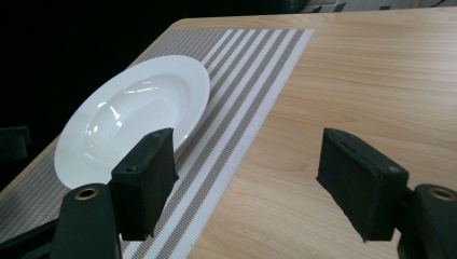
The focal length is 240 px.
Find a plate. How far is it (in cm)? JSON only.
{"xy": [151, 99], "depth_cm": 33.6}
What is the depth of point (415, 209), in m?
0.06
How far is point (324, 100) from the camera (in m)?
0.24
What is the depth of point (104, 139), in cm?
31.0
